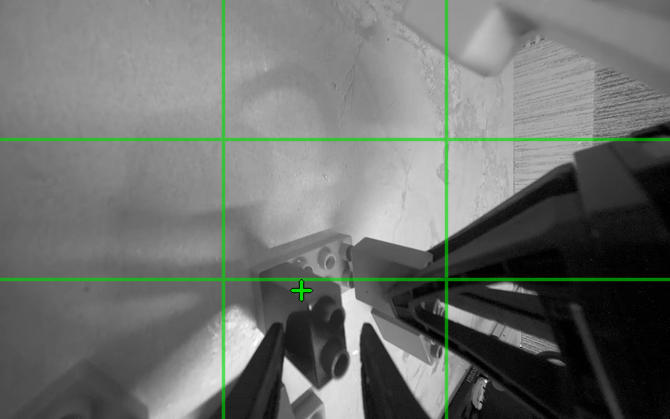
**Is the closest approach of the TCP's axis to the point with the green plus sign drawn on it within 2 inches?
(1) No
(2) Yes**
2

